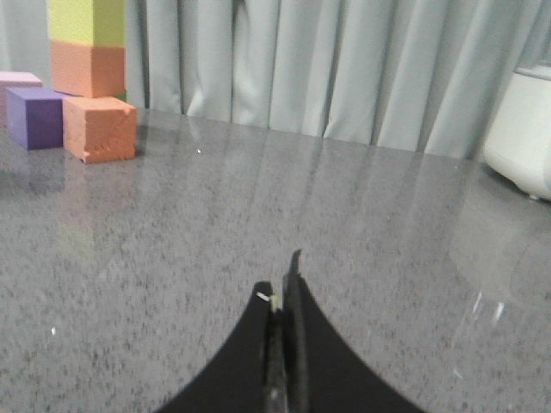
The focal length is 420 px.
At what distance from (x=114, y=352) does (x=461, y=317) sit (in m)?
0.240

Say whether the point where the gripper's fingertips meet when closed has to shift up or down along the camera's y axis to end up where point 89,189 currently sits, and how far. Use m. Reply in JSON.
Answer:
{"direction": "up", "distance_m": 0.039}

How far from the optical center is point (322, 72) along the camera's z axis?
0.731m

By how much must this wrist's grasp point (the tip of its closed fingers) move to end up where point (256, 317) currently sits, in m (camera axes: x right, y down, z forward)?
(-0.006, -0.006, -0.025)

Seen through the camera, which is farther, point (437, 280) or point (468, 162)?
point (468, 162)

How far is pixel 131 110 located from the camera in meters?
0.493

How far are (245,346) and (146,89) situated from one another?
2.480 feet

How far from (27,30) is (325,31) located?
1.670 feet

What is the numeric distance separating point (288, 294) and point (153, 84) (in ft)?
2.368

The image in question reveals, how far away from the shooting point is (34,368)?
0.216 m

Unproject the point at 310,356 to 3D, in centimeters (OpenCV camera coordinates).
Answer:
(0.7, 2.9, 7.7)

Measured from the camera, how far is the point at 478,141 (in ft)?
2.516

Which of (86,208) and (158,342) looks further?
(86,208)

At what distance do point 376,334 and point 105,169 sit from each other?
339 millimetres

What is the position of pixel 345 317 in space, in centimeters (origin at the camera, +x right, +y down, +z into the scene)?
(5.0, 8.3, 29.2)

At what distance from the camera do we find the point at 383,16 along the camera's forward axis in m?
0.683

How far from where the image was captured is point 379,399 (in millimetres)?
64

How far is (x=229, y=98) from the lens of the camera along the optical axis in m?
0.764

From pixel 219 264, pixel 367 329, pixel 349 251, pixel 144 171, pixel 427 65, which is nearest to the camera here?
pixel 367 329

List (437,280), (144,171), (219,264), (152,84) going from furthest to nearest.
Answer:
(152,84) > (144,171) > (437,280) > (219,264)

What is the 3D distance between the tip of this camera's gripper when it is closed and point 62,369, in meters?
0.160

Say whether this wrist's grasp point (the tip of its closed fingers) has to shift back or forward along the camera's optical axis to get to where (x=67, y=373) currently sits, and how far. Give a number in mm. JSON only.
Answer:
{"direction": "forward", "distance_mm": 99}

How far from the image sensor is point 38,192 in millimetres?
398

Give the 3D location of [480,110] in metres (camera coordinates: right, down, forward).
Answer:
(0.362, -0.150, 0.743)

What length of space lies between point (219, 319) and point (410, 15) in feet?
1.993

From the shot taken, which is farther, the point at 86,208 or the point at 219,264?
the point at 86,208

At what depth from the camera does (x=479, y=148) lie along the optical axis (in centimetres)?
77.3
